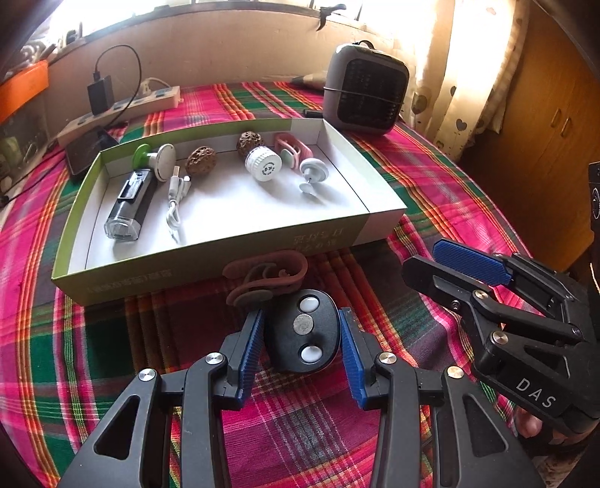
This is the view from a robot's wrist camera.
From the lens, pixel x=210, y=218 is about 0.162 meters away.
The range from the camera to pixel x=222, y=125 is 0.187 meters.
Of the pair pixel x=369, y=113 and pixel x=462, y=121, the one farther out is pixel x=462, y=121.
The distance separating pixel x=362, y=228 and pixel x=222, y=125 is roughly 0.161 meters.
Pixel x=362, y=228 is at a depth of 0.152 meters.
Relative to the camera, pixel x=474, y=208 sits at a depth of 0.253 meters.
